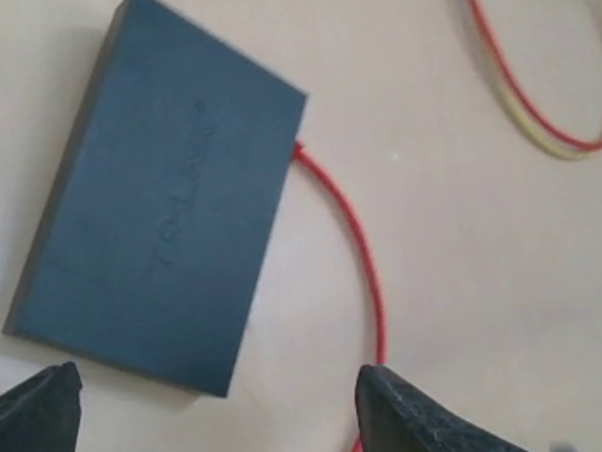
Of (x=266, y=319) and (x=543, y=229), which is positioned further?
(x=543, y=229)

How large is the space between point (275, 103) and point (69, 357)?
0.166 m

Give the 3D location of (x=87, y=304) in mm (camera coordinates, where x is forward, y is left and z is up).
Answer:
(265, 87, -32)

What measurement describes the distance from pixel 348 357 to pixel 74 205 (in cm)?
18.1

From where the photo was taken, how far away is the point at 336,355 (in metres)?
0.372

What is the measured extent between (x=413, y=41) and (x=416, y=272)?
0.530ft

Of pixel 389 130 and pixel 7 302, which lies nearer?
pixel 7 302

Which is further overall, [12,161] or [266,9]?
[266,9]

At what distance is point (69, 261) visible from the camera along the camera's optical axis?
10.39 inches

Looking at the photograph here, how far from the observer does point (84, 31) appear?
32.0 cm

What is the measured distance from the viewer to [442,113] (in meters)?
0.481

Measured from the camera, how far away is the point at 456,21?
0.516 m

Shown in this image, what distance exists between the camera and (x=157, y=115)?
306mm

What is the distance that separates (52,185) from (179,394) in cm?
11.2

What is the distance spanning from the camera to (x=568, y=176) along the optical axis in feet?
1.868

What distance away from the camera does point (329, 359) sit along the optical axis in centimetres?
36.8

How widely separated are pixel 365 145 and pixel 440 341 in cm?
13.2

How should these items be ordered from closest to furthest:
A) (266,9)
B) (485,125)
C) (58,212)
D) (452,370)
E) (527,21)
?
1. (58,212)
2. (266,9)
3. (452,370)
4. (485,125)
5. (527,21)

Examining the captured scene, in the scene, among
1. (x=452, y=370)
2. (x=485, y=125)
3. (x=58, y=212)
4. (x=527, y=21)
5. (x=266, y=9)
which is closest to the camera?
(x=58, y=212)

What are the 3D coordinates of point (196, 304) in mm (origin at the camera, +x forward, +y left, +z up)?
(297, 47, -36)

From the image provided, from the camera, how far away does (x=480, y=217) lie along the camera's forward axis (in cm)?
48.2

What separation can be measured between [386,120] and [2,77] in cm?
24.0

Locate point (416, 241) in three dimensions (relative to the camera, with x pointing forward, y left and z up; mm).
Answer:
(435, -73, -11)
